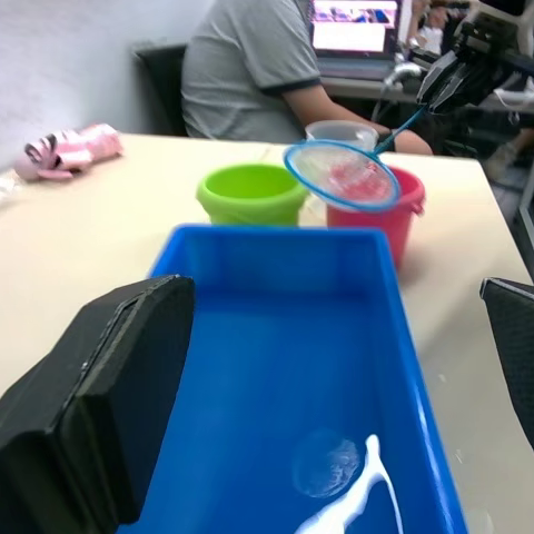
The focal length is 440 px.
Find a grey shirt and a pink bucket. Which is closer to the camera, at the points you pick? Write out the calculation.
Grey shirt: pixel (249, 55), depth ~ 95.4 cm
Pink bucket: pixel (395, 221), depth ~ 39.6 cm
Compare the depths: 39.6 < 95.4
Closer: pink bucket
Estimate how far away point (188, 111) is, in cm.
104.3
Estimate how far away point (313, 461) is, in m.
0.281
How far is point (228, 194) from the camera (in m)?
0.504
